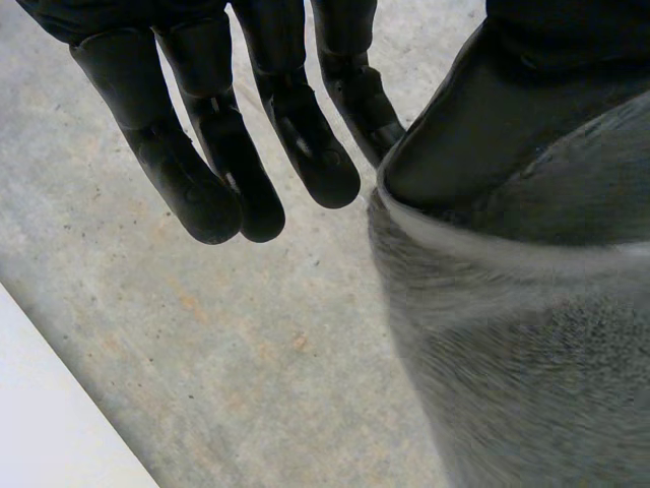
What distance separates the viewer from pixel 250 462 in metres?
0.644

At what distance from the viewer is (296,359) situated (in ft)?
2.222

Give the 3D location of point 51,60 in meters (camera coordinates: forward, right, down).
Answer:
(0.761, -0.529, -0.360)

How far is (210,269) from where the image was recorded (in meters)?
0.704

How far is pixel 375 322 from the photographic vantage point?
2.270 feet

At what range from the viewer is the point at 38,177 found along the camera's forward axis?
0.714m

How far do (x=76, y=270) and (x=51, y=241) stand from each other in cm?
7.2

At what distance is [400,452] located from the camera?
2.134 feet

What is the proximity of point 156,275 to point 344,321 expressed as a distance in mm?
340

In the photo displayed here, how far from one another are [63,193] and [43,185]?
0.126ft

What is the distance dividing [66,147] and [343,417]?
0.689 meters

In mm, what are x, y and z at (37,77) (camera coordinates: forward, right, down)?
(744, -544, -319)

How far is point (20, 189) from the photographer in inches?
27.89

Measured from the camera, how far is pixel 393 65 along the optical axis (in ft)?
2.607

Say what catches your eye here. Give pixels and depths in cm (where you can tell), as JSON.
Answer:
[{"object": "towel", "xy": [528, 386]}, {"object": "grey concrete wall", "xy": [255, 356], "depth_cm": 67.7}]
